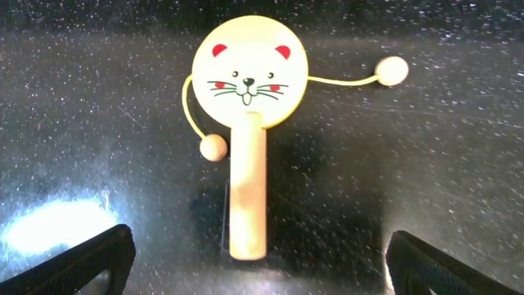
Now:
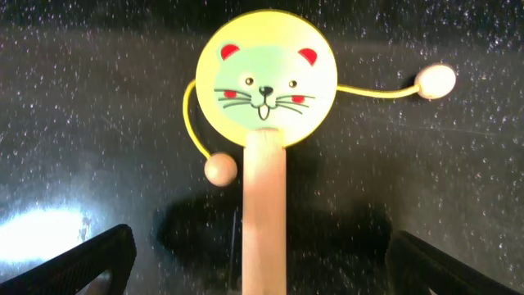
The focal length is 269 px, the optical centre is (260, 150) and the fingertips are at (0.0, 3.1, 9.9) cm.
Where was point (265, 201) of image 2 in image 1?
[247, 172]
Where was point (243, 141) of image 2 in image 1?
[230, 123]
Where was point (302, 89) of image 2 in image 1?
[278, 79]
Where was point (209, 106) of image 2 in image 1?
[203, 95]
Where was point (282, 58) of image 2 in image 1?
[262, 54]
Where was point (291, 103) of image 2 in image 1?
[269, 91]
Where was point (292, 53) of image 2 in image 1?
[270, 50]
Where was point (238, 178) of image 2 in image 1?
[228, 154]
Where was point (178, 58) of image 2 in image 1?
[179, 57]
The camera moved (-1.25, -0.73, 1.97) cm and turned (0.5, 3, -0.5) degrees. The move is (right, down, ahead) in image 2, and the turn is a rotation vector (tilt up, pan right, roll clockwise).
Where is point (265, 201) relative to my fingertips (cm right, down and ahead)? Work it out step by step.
In image 1: (247, 172)
Lens distortion: small
With the camera's turn undone = (247, 172) rotated by (-0.5, -3, 0.5) degrees = (233, 174)
Parallax in x = 233 − 265 = -32 px
Pixels from centre = 233 − 260 = -27 px
Depth = (focal length × move right − pixels from centre × move ahead) ÷ parallax = (269 × (-1.25) − (-27) × 1.97) ÷ (-32) = (-336.25 − (-53.19)) ÷ (-32) = -283.06 ÷ (-32) = 8.8 cm
Right of the camera = (x − centre x) × depth ÷ focal length = (265 − 260) × 8.8 ÷ 269 = 0.2 cm
Down from the camera = (y − centre y) × depth ÷ focal length = (201 − 150) × 8.8 ÷ 269 = 1.7 cm
From the fingertips = (right, down, depth) − fingertips = (0.2, 1.7, 8.8) − (0.0, 3.1, 9.9) = (0.2, -1.4, -1.1) cm
Between the fingers? maybe
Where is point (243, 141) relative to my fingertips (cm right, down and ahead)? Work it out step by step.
In image 1: (230, 123)
Lens distortion: small
With the camera's turn undone = (230, 123) rotated by (-0.5, -3, 0.5) degrees = (216, 125)
Parallax in x = 216 − 243 = -27 px
Pixels from centre = 216 − 260 = -44 px
Depth = (focal length × move right − pixels from centre × move ahead) ÷ parallax = (269 × (-1.25) − (-44) × 1.97) ÷ (-27) = (-336.25 − (-86.68)) ÷ (-27) = -249.57 ÷ (-27) = 9.2 cm
Right of the camera = (x − centre x) × depth ÷ focal length = (243 − 260) × 9.2 ÷ 269 = -0.6 cm
Down from the camera = (y − centre y) × depth ÷ focal length = (141 − 150) × 9.2 ÷ 269 = -0.3 cm
From the fingertips = (right, down, depth) − fingertips = (-0.6, -0.3, 9.2) − (0.0, 3.1, 9.9) = (-0.6, -3.4, -0.7) cm
Between the fingers? no
